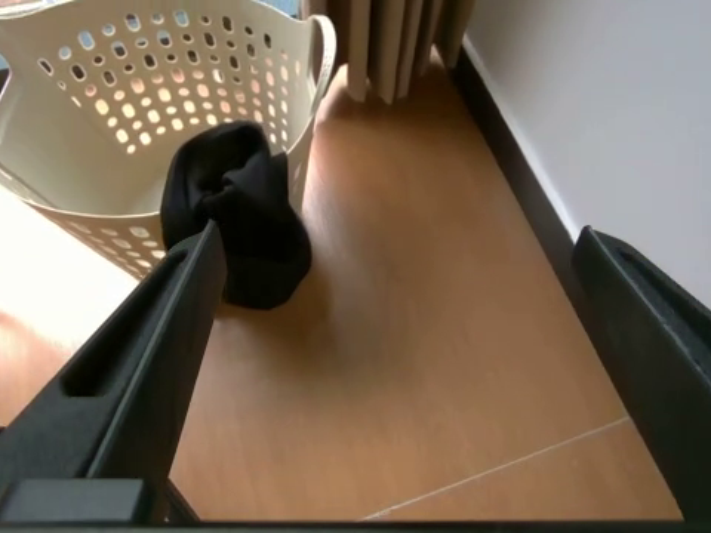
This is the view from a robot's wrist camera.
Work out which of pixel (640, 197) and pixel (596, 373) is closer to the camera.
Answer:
pixel (640, 197)
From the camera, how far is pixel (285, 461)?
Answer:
roughly 694 millimetres
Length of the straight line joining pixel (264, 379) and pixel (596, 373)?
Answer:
roughly 524 millimetres
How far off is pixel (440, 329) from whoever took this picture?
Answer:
roughly 785 millimetres
